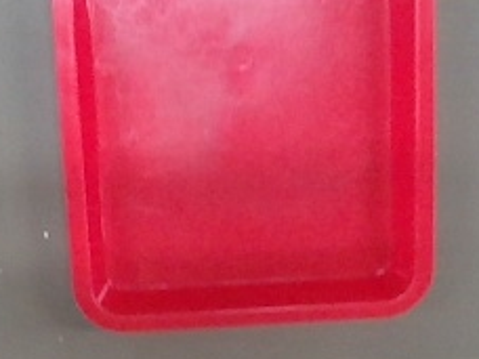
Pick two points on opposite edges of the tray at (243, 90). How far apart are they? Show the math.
Physical span ≈ 26.3 cm
Edges: (62, 101), (433, 79)
Span in pixels = √((433 − 62)² + (101 − 79)²) = 372 px
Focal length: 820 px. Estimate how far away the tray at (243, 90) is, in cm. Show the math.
Distance = focal length × physical span / span in pixels = 820 × 26.3 / 372 = 58.0 cm
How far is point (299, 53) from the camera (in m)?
0.596
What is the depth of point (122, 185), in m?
0.612
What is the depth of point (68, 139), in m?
0.581
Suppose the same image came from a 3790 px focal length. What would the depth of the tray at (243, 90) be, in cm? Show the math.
Distance = focal length × physical span / span in pixels = 3790 × 26.3 / 372 = 267.9 cm
